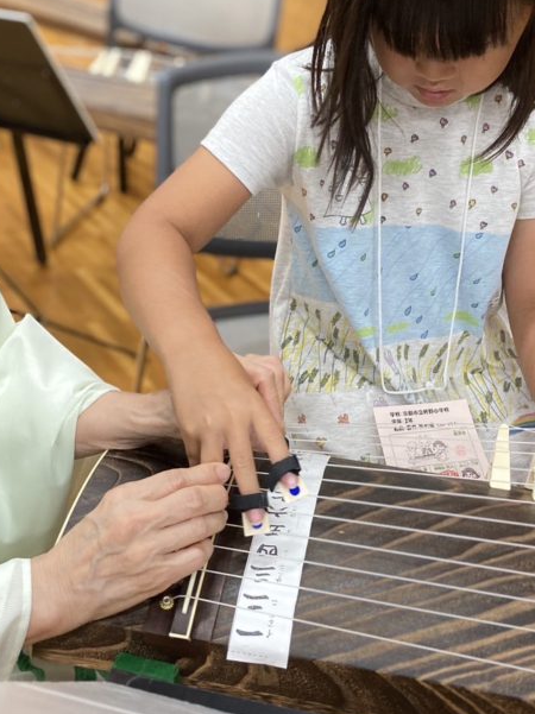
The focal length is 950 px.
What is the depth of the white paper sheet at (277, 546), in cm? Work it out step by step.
Edge pixels: (300, 454), (259, 665)
Physical size ≈ 16.8 cm
Apparent size = √((300 - 259)² + (665 - 454)²) = 215 px
Distance from the camera = focal length × physical size / apparent size = 950 × 16.8 / 215 = 74.2 cm
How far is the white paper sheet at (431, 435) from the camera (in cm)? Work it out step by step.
Edge pixels: (379, 441), (480, 441)
Physical size ≈ 11.5 cm
Apparent size = 480 - 379 = 101 px
Distance from the camera = focal length × physical size / apparent size = 950 × 11.5 / 101 = 108.2 cm
